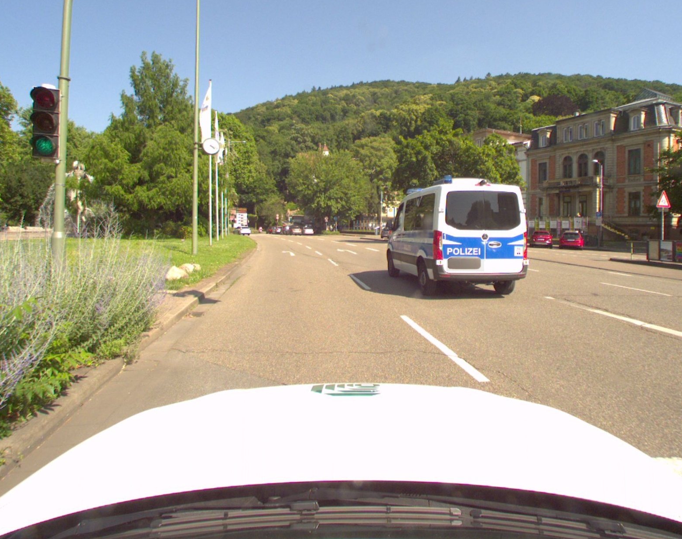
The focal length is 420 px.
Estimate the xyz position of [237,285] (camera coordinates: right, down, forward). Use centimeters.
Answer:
(-267, 38, 1100)

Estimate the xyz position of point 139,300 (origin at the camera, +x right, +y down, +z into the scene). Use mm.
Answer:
(-2476, 358, 5260)

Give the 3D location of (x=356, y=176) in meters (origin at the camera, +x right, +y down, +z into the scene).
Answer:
(2.66, -16.38, 73.55)

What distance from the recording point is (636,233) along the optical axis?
4090 cm

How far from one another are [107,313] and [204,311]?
3209 millimetres

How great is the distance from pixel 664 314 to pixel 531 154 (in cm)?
4893

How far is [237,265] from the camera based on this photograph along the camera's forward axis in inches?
594

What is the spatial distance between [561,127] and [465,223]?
46218mm

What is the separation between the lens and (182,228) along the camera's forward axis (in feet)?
124

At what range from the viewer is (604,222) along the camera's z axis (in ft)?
125

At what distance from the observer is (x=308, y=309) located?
25.0 feet

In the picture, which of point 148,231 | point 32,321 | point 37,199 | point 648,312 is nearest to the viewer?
point 32,321

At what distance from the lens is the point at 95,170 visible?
36.2 m

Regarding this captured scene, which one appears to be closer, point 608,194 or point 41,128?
point 41,128

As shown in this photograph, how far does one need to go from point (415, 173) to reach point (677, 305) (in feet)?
85.5

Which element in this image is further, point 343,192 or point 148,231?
point 343,192

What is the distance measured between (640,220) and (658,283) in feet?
114

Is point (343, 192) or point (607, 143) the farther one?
point (343, 192)

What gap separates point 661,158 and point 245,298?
37300mm

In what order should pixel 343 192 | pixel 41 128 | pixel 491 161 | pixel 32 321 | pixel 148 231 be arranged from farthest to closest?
pixel 343 192
pixel 148 231
pixel 491 161
pixel 41 128
pixel 32 321

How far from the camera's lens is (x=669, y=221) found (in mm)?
38595

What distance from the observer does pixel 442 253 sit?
821 centimetres

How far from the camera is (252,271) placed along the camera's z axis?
46.2 feet
